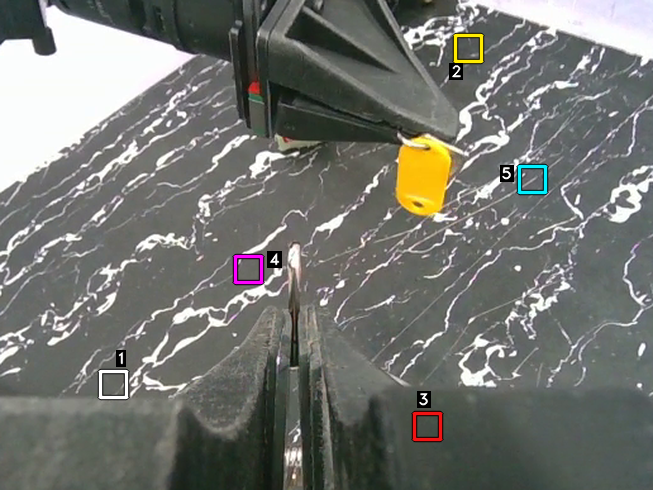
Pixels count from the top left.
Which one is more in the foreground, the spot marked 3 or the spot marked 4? The spot marked 3
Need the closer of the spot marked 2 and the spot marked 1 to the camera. The spot marked 1
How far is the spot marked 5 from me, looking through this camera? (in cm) 46.0 cm
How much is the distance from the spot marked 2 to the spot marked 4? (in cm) 36.9 cm
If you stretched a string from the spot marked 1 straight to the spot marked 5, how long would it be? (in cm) 41.6 cm
